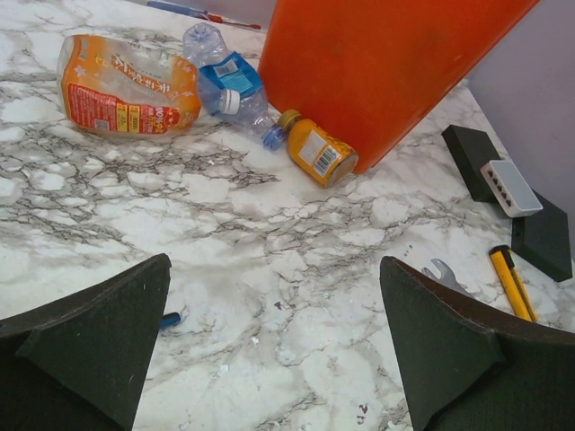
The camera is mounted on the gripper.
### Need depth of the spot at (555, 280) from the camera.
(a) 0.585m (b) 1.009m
a

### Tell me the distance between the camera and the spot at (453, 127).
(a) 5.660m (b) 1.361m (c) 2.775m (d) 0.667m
d

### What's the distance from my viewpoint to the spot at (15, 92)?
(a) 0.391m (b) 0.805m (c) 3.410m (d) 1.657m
a

